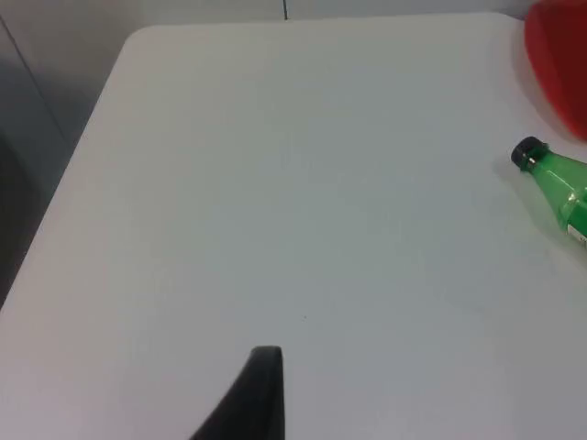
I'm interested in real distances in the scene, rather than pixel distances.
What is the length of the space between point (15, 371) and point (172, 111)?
327 mm

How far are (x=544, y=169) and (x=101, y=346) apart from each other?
0.400m

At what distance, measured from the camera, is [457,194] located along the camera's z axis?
52.8 centimetres

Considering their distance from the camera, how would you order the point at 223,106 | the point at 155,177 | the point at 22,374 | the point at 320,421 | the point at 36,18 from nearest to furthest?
the point at 320,421 < the point at 22,374 < the point at 155,177 < the point at 223,106 < the point at 36,18

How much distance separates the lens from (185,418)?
16.09 inches

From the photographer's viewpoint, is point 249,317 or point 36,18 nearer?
point 249,317

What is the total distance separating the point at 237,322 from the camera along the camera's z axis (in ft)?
1.500

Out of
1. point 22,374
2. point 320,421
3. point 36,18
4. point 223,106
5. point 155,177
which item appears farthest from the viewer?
point 36,18

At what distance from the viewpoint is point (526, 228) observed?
0.497 metres

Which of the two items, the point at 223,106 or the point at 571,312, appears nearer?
the point at 571,312

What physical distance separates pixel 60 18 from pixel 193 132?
12.56 inches

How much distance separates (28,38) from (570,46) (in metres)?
0.710

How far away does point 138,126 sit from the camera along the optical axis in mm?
630

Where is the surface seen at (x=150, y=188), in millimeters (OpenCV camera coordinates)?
(-146, -42, 565)

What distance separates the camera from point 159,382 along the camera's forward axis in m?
0.428

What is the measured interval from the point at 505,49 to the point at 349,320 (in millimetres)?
415

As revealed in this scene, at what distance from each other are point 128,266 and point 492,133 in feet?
1.250

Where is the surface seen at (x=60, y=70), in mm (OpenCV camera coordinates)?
(-350, -237, 839)

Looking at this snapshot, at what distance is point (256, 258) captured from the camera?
19.61 inches

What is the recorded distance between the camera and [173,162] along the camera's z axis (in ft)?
1.927

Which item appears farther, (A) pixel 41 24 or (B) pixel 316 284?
(A) pixel 41 24

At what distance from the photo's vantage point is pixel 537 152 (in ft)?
1.645

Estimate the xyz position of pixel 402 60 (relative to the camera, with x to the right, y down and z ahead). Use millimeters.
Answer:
(125, -203, 673)
